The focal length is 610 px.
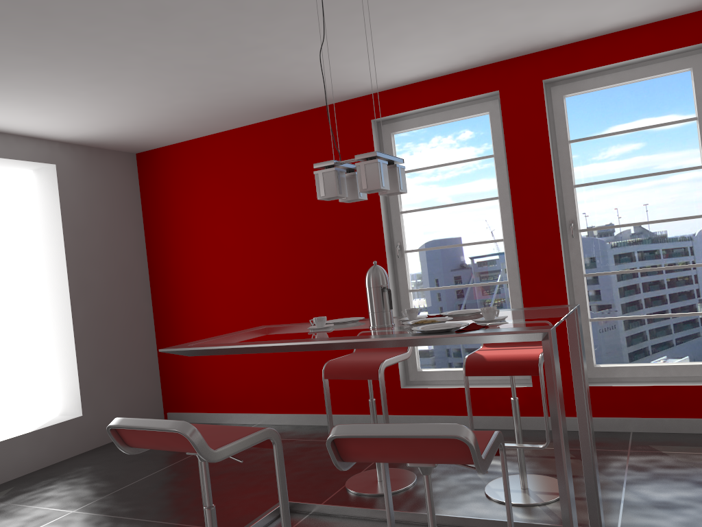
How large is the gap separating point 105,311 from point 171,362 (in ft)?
2.65

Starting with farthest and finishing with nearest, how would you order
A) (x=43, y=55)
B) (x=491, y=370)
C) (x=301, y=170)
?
(x=301, y=170), (x=43, y=55), (x=491, y=370)

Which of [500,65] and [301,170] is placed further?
[301,170]

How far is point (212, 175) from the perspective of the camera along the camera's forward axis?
5.47 metres

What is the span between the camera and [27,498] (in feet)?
13.1

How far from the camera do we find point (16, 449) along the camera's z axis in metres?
4.52

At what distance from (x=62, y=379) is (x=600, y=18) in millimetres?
4886

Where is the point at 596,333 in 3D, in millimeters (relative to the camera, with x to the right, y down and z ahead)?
(1692, 479, 4185)

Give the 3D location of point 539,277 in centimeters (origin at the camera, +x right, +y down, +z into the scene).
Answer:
(131, 10, 422)

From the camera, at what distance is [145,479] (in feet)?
13.5

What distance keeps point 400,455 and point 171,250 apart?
14.9 feet

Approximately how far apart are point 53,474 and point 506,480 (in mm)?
3868

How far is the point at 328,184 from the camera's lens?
8.48 feet

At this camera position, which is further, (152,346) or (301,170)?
(152,346)

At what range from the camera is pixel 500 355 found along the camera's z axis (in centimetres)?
311

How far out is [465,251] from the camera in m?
4.57

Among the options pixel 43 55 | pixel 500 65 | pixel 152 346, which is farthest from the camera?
pixel 152 346

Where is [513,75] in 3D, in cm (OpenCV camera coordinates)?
(113, -131, 424)

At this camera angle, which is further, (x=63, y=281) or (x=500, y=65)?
(x=63, y=281)

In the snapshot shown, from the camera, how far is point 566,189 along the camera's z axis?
4.22 metres

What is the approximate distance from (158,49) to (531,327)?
2.57m

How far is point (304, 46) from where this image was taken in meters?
3.59

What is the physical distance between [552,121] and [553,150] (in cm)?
20
